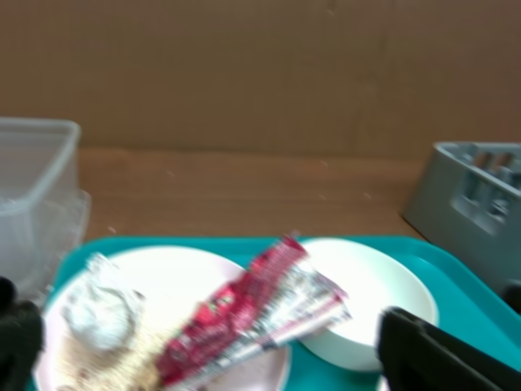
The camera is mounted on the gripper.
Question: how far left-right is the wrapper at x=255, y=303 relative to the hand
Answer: Right: 2.8 centimetres

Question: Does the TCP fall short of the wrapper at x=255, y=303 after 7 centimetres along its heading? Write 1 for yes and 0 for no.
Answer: 1

